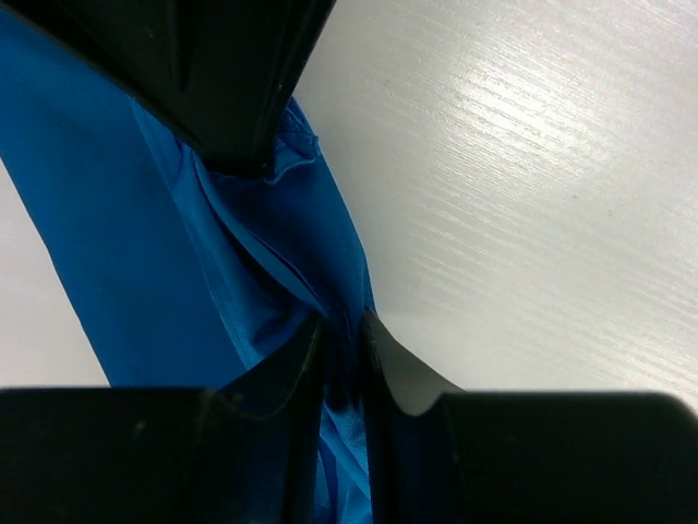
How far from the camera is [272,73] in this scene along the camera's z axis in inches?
3.69

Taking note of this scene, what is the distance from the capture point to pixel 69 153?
138 mm

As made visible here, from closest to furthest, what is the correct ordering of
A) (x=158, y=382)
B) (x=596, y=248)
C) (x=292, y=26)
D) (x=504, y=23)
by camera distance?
(x=292, y=26) → (x=504, y=23) → (x=596, y=248) → (x=158, y=382)

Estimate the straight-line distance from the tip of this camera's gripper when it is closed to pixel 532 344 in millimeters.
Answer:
72

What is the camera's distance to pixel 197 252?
147mm

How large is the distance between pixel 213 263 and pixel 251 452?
104 mm

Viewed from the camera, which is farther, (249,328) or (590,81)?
(249,328)

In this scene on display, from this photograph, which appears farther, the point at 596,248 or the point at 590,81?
the point at 596,248

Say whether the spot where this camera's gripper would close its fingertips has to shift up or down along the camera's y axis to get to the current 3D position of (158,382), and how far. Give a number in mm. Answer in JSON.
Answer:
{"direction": "down", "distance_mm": 29}

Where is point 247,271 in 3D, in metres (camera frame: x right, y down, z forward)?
(-0.034, 0.002, 0.142)

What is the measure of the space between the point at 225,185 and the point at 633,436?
122 mm

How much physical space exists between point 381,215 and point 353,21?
0.057m

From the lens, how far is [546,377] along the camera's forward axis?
0.531 feet

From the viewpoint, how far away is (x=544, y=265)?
143 mm

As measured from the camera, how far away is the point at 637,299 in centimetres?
14.4

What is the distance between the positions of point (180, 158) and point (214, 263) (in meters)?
0.035

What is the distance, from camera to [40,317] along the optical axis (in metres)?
0.177

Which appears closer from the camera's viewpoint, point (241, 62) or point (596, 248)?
point (241, 62)

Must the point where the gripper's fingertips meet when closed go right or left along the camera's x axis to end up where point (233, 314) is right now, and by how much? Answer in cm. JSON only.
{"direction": "left", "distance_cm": 3.7}

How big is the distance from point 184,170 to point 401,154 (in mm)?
68

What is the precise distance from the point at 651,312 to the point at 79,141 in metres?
0.200

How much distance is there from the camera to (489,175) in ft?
0.434

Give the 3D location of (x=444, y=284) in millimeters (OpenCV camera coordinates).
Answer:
(33, 7, 150)

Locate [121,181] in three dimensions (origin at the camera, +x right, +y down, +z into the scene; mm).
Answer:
(-76, -28, 142)

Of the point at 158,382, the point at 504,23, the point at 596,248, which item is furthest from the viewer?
the point at 158,382

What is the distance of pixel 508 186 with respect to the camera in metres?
0.133

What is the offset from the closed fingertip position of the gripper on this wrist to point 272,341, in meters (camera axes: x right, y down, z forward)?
(-0.024, 0.009, 0.000)
